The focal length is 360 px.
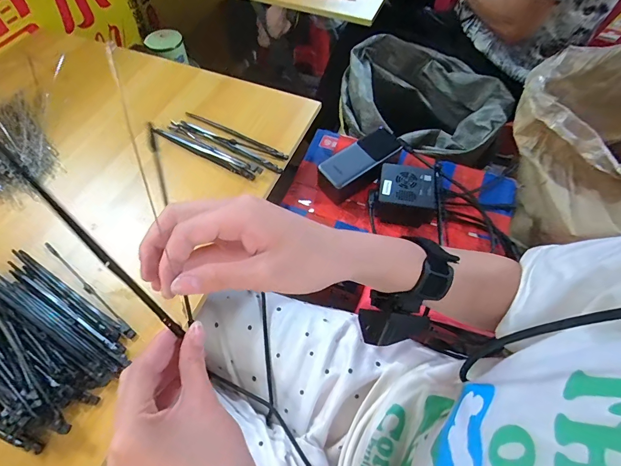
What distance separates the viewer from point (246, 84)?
592 mm

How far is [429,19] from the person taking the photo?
0.905 meters

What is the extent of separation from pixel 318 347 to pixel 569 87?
2.257ft

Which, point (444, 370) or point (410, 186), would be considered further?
point (410, 186)

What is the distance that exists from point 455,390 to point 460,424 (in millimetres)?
85

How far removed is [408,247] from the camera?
0.953 ft

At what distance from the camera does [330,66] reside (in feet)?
4.712

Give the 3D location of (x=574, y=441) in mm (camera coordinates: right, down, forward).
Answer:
(149, 118, 203)

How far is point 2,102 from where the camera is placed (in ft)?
1.844

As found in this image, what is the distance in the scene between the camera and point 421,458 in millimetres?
312

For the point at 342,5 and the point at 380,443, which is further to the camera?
the point at 342,5

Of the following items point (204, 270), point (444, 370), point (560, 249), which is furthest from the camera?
point (444, 370)

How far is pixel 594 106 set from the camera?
653mm

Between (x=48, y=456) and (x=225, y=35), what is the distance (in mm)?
1445

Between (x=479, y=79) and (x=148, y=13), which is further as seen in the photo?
(x=148, y=13)

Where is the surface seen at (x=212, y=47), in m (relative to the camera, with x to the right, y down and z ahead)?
(-0.398, -0.753, 1.455)

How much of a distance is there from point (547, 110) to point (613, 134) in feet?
0.940

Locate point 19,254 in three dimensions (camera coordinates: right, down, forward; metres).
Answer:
(-0.349, 0.026, 0.431)

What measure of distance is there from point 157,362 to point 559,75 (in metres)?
0.789

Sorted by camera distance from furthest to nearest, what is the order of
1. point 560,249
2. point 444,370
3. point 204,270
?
point 444,370 → point 560,249 → point 204,270

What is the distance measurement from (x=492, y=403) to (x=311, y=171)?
0.401m

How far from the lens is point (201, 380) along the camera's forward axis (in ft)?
0.834

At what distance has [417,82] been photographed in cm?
80.1
